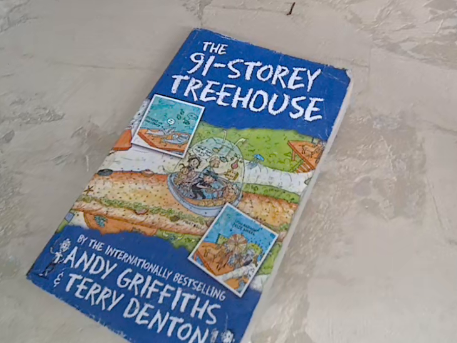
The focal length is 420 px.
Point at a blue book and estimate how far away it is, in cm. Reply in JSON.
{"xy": [161, 254], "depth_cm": 24.2}
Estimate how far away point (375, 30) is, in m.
0.358
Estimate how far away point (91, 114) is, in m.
0.318
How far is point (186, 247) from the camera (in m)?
0.243
